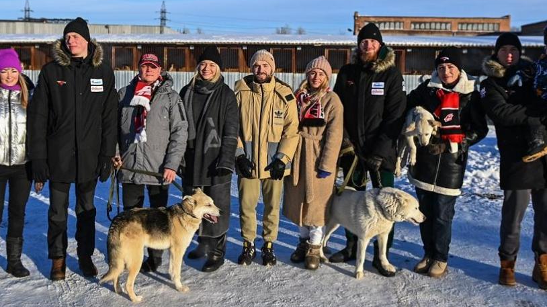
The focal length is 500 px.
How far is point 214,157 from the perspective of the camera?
14.6 ft

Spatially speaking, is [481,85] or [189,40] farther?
[189,40]

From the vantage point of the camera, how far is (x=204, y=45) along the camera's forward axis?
20.6 m

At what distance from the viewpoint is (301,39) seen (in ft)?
67.6

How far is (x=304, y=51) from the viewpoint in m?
20.7

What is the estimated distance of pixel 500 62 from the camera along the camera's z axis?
13.7 ft

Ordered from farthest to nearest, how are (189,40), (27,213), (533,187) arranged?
1. (189,40)
2. (27,213)
3. (533,187)

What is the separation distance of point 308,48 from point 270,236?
16755 mm

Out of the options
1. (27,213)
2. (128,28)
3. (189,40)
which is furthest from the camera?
(128,28)

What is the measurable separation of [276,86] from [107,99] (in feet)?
4.81

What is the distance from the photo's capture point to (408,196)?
428cm

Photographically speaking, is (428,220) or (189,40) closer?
(428,220)

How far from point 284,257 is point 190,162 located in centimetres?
135

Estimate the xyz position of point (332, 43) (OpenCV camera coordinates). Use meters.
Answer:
(2.39, -4.43, 19.90)

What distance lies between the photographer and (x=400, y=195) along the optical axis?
4256mm

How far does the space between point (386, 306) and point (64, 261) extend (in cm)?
272

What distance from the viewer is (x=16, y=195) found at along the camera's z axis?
425cm

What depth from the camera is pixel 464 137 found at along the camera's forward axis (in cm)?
426

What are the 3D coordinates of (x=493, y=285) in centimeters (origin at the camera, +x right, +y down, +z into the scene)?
(185, 111, 424)

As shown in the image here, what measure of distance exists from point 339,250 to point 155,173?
6.92ft

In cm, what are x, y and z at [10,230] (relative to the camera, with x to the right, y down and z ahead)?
(-228, 67, 431)

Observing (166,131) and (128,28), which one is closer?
(166,131)

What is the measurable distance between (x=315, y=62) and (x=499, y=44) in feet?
5.15
